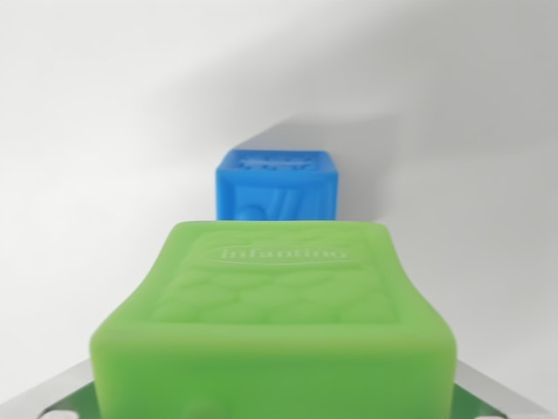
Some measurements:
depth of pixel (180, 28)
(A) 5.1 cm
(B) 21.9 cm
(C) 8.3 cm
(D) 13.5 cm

(B) 21.9 cm

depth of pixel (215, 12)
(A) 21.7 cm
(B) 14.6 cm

(A) 21.7 cm

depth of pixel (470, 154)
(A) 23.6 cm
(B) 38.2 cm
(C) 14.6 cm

(A) 23.6 cm

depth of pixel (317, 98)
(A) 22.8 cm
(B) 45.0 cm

(A) 22.8 cm

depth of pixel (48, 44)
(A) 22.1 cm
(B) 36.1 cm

(A) 22.1 cm

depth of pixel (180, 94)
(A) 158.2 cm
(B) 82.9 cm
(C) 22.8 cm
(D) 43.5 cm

(C) 22.8 cm

